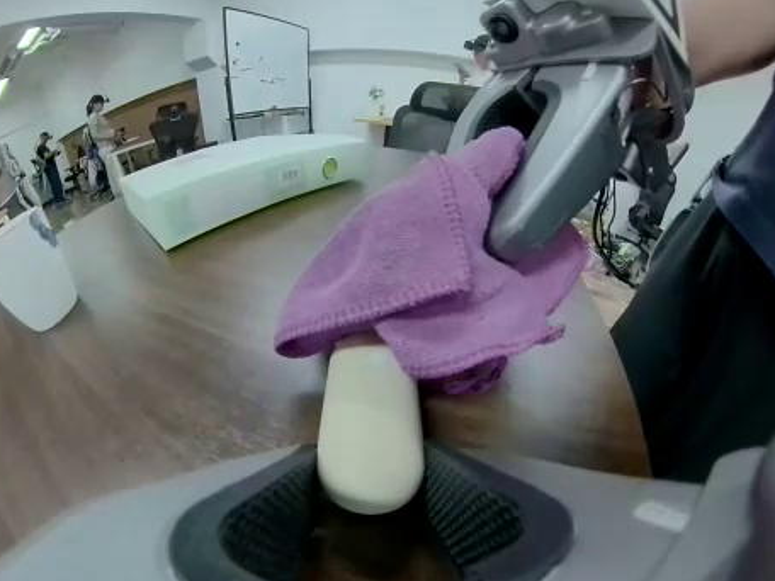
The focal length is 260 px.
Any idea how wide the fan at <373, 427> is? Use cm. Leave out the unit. 4.0
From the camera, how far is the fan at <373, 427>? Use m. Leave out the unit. 0.089
